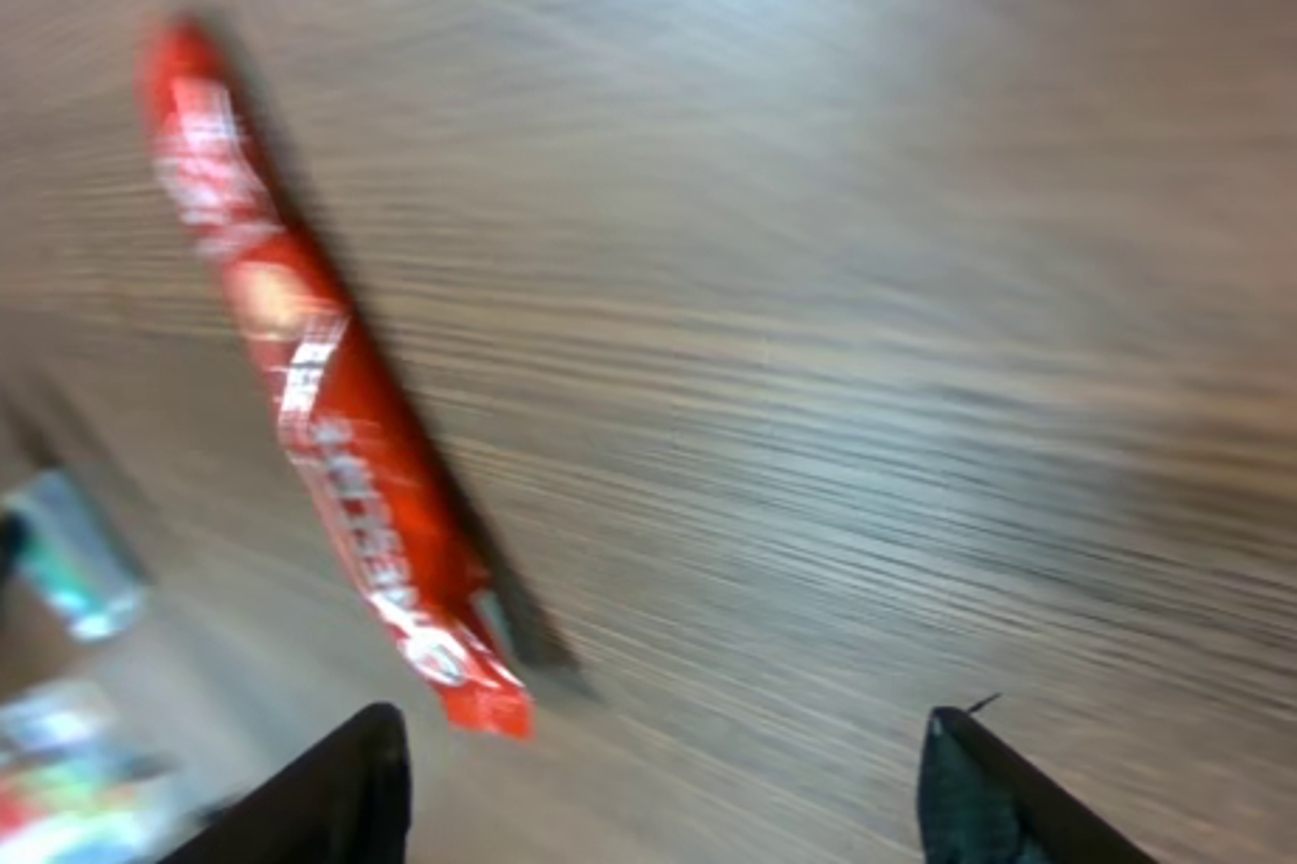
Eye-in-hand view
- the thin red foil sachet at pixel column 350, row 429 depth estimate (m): 0.184
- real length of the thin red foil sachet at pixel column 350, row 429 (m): 0.157
